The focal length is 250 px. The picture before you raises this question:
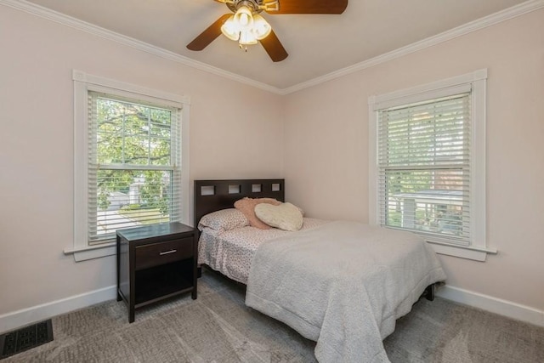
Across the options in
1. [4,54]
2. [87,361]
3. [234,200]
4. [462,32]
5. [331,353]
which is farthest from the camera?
[234,200]

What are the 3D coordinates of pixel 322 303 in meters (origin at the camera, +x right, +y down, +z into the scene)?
(0.30, 0.72, 1.50)

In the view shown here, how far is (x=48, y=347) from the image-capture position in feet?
5.69

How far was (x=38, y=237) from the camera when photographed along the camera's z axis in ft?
6.72

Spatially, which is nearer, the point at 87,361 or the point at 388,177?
the point at 87,361

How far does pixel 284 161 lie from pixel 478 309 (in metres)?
2.77

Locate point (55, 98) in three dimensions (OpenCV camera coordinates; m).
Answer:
(-1.80, -0.69, 2.11)

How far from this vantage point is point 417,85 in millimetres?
2559

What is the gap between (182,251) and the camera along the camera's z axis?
7.59 feet

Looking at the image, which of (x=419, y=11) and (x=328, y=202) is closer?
(x=419, y=11)

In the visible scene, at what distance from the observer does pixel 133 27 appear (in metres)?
2.29

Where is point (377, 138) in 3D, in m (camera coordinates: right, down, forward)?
(1.20, -0.48, 2.88)

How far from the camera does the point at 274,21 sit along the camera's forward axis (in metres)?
2.14

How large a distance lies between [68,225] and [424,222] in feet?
10.9

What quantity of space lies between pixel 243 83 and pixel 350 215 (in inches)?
87.7

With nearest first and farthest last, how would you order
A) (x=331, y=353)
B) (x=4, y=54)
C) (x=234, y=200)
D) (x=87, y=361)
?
1. (x=331, y=353)
2. (x=87, y=361)
3. (x=4, y=54)
4. (x=234, y=200)

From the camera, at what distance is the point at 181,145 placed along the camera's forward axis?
9.32ft

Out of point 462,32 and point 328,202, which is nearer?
point 462,32

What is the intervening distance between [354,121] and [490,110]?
1.25m

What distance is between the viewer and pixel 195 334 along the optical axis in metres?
1.90

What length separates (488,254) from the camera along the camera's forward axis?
7.25ft

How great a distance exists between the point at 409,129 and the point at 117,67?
2975 mm

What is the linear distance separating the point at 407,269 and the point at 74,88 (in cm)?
308
